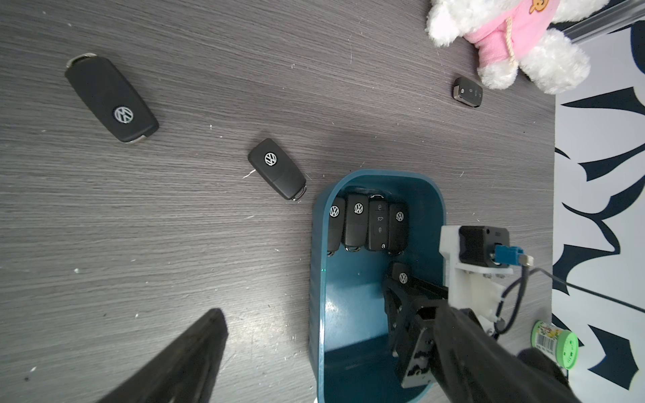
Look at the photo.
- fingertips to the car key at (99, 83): 24.4 centimeters
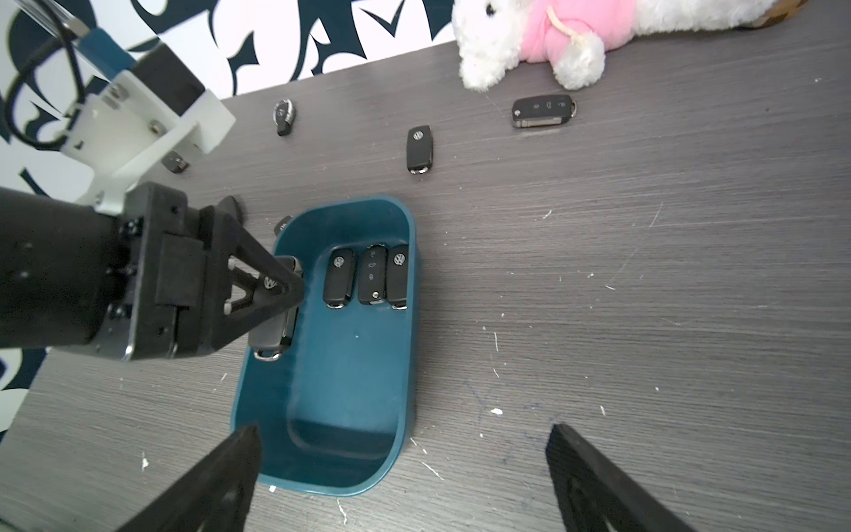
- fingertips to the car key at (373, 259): 24.9 centimeters
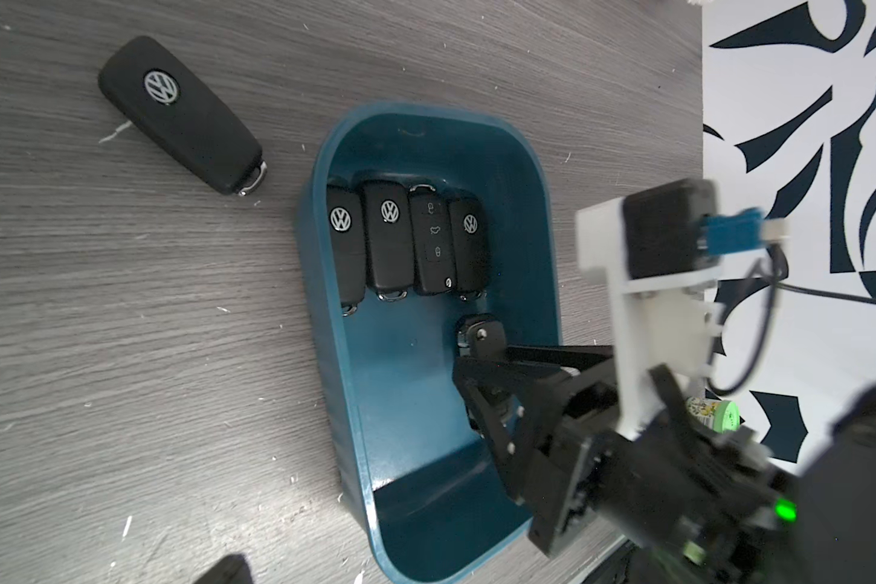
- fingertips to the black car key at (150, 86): 22.0 centimeters
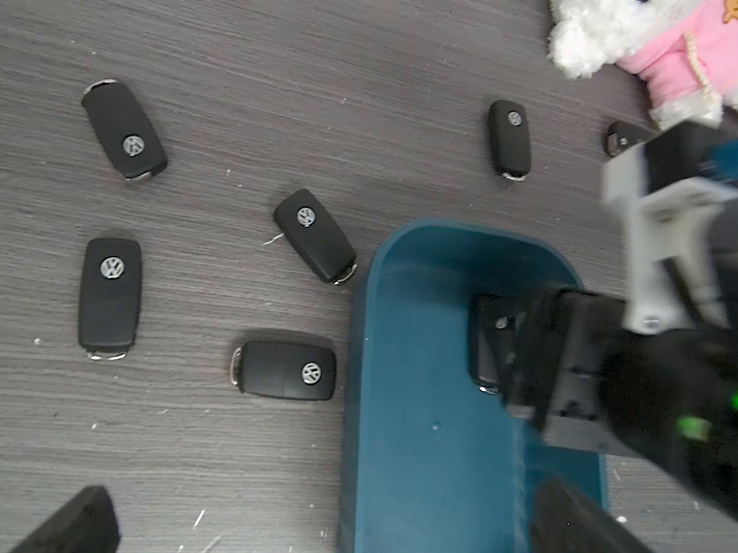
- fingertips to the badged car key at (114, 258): 22.8 centimeters
